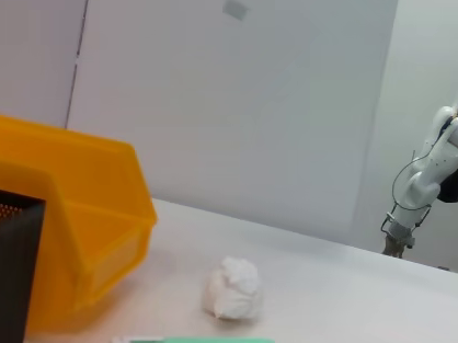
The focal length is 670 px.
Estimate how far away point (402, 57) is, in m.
2.363
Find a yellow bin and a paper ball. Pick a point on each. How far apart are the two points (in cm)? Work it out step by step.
Yellow bin: pixel (59, 217), depth ~ 43.4 cm
Paper ball: pixel (233, 290), depth ~ 53.9 cm
Difference across the image ~ 12.8 cm
Depth difference = 53.9 - 43.4 = 10.5 cm
Distance = sqrt(difference across the image**2 + depth difference**2) = sqrt(12.8**2 + 10.5**2) = 16.6 cm
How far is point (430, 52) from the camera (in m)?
2.345
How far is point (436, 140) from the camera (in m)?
1.847
